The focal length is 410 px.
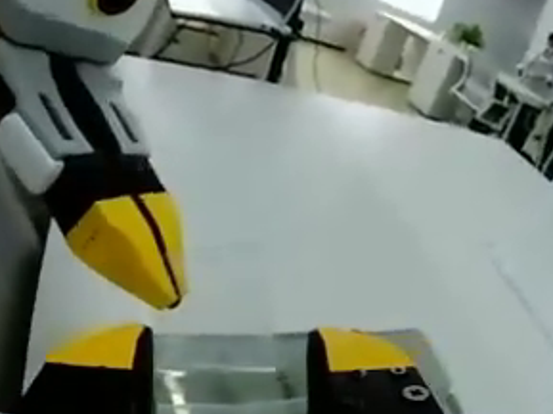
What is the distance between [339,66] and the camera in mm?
4334

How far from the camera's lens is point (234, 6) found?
892 millimetres

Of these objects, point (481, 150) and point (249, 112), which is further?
point (481, 150)

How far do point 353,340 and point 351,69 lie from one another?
4542 mm

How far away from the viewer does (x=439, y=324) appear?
1.308 ft

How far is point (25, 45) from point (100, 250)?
0.317 ft

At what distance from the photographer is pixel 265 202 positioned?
1.567 feet

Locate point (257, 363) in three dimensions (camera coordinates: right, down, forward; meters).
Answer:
(-0.012, 0.116, 0.285)

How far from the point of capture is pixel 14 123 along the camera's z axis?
0.13m

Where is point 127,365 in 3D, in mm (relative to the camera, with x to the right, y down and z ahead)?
(-34, 39, 87)

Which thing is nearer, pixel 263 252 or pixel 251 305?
pixel 251 305

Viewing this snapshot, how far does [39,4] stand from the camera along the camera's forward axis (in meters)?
0.13

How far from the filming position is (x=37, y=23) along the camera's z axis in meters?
0.14

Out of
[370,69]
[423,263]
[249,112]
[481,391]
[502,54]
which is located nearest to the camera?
[481,391]

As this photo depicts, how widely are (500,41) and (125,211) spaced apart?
6428 millimetres

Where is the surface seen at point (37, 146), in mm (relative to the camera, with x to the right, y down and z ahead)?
(-91, -21, 133)

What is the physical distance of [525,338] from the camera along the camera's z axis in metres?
0.42

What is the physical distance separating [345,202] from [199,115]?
255 mm

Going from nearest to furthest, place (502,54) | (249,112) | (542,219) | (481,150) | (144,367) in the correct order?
(144,367) < (249,112) < (542,219) < (481,150) < (502,54)

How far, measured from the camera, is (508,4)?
4.78 metres

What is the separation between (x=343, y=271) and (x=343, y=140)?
33.6 cm

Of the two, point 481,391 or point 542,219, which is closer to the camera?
point 481,391

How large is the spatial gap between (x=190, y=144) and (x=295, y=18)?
0.59 meters
